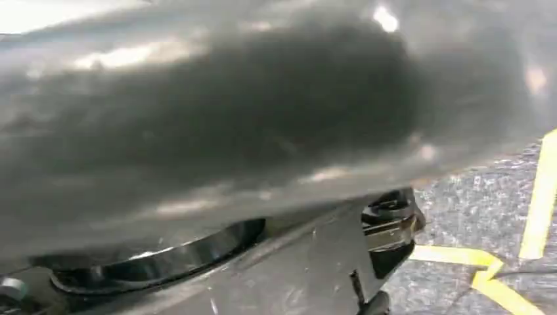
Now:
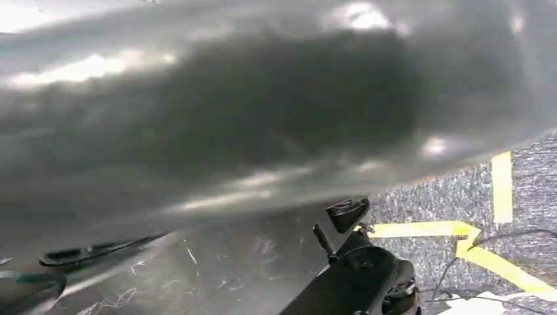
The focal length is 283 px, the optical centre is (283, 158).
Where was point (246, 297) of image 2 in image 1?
out of view
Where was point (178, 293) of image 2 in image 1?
out of view
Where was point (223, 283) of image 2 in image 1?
out of view
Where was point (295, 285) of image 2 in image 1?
out of view
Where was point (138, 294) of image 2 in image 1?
out of view
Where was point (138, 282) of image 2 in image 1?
out of view
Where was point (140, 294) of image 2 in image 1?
out of view
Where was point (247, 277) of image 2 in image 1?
out of view
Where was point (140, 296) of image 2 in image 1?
out of view
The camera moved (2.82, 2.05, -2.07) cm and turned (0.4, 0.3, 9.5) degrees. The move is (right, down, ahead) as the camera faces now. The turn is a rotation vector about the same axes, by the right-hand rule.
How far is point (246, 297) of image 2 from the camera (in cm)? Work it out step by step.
Same point in image 1: out of view, so can't triangulate
Estimated depth ≈ 16.4 cm
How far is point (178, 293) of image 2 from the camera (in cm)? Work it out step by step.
Same point in image 1: out of view, so can't triangulate
Estimated depth ≈ 13.7 cm
